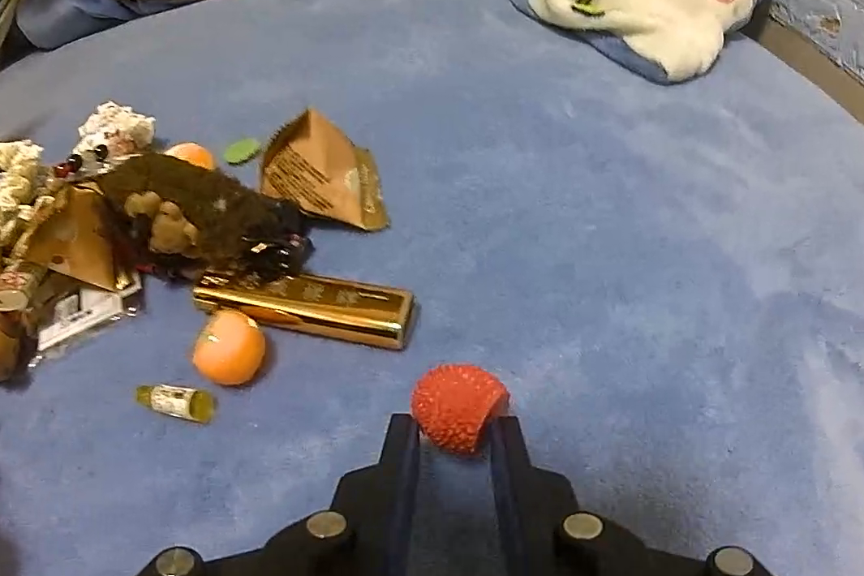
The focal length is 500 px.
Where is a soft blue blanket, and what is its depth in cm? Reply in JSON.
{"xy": [733, 324], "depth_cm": 15.9}
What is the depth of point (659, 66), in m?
0.271
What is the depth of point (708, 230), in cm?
18.8
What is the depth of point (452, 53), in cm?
30.7
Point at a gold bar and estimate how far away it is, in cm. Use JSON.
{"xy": [341, 309], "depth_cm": 15.8}
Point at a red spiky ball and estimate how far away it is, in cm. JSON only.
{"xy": [453, 401], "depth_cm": 11.8}
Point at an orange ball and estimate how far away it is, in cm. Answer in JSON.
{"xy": [228, 353], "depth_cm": 14.1}
